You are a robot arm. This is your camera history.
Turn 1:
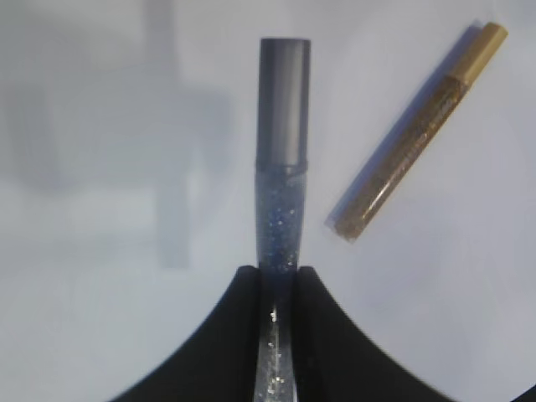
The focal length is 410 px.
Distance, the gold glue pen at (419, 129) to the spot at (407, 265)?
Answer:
approx. 3.1 inches
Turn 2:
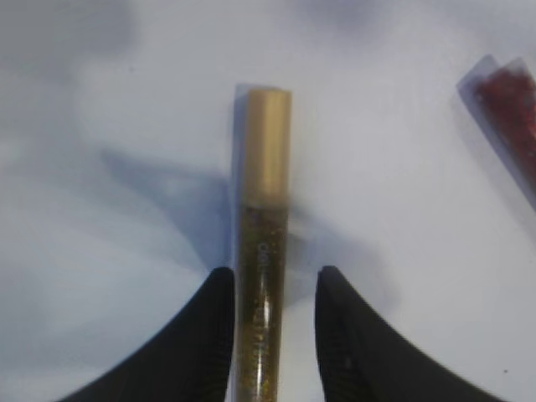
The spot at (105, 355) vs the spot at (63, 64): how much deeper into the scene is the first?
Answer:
approx. 1.0 inches
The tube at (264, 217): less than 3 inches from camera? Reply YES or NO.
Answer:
NO
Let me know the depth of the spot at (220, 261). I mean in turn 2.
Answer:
approx. 5.0 inches
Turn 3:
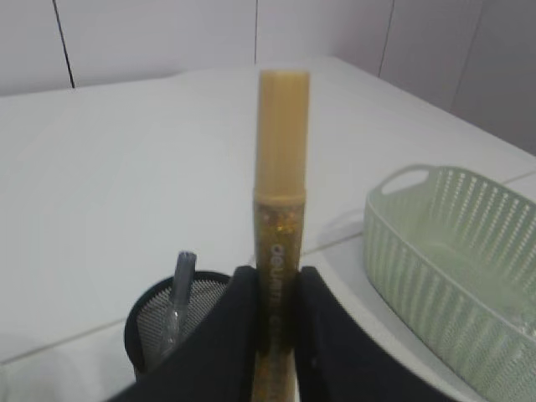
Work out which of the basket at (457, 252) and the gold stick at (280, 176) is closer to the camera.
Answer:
the gold stick
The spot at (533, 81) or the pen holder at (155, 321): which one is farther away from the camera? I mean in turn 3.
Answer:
the spot at (533, 81)
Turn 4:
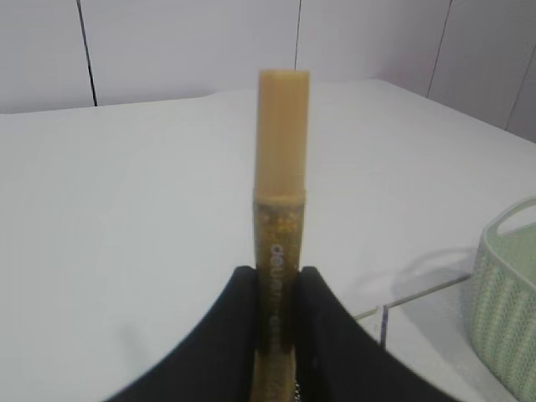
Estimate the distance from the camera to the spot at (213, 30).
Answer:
approx. 30.0 inches
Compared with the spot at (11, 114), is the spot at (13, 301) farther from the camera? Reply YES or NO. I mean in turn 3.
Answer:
NO
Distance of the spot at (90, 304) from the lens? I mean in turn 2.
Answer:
approx. 5.0 inches
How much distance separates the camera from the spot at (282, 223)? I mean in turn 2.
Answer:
approx. 4.6 inches
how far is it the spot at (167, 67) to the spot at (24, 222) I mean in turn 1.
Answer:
approx. 4.0 inches
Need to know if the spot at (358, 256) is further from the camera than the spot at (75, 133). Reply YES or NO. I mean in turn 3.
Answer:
NO
